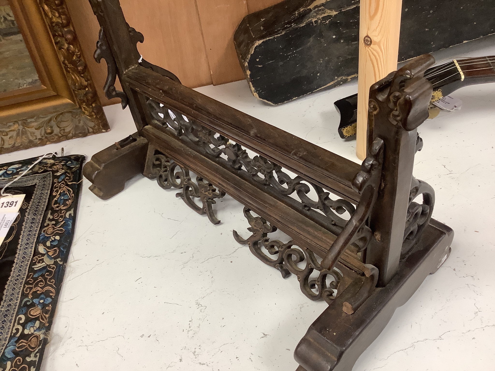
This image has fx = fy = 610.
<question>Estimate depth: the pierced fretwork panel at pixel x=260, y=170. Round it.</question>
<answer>69 cm.</answer>
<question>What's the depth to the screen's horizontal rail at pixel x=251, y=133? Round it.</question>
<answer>65 cm.</answer>
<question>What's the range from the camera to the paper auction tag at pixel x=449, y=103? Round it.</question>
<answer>91 cm.</answer>
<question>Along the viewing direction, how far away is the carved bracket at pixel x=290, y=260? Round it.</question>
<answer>71 cm.</answer>
